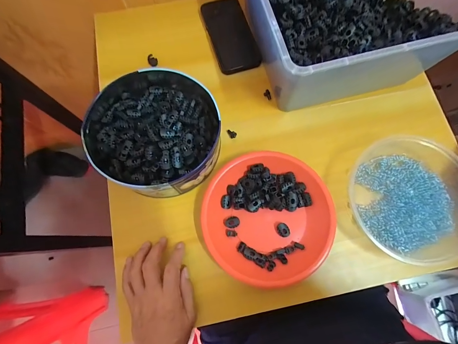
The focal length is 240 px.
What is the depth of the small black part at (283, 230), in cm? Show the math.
Edge pixels: (283, 222), (283, 237)
Real span: about 2.3 cm
Span in the image = 237 - 222 = 15 px
Depth = focal length * real span / span in the image = 240 * 2.3 / 15 = 36.8 cm
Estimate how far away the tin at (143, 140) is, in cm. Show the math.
Edge pixels: (81, 132), (220, 132)
Real span: about 22.2 cm
Span in the image = 220 - 81 = 139 px
Depth = focal length * real span / span in the image = 240 * 22.2 / 139 = 38.3 cm
